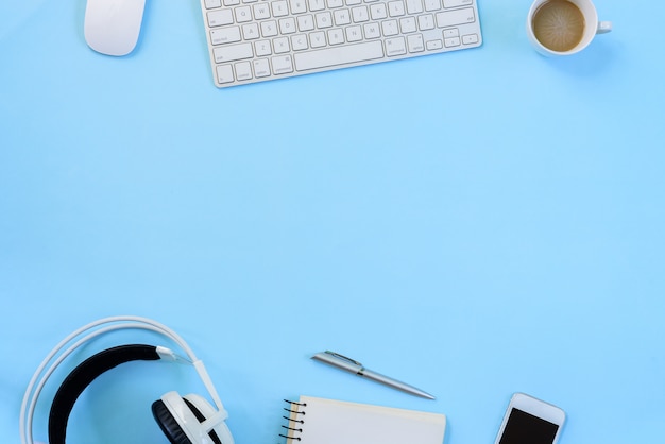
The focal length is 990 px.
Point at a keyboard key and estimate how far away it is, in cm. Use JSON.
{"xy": [338, 55], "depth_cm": 104.9}
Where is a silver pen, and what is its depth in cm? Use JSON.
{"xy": [367, 372], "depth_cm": 104.8}
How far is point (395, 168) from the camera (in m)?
1.05
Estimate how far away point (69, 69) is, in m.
1.06
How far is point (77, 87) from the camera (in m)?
1.06
